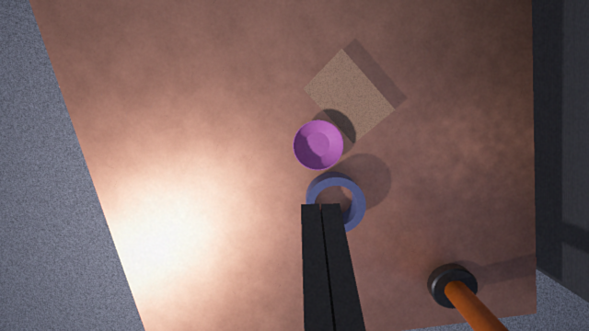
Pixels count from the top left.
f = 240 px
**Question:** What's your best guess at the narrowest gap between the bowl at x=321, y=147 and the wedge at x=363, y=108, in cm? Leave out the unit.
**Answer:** 2

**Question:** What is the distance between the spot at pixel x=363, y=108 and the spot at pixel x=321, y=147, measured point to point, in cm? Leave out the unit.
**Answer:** 10

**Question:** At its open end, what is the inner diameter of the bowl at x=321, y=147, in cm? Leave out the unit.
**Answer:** 9

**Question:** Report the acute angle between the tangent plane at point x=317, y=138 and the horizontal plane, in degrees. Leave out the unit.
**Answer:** 0

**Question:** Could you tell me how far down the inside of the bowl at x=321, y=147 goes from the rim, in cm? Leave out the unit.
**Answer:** 2

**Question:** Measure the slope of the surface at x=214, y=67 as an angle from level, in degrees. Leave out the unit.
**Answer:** 0

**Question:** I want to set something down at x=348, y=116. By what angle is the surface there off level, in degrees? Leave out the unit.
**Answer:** 15

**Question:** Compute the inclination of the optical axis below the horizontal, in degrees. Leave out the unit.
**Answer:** 79

